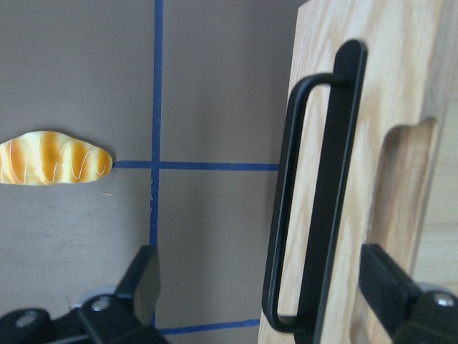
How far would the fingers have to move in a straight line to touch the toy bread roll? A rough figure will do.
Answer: Looks like 26 centimeters.
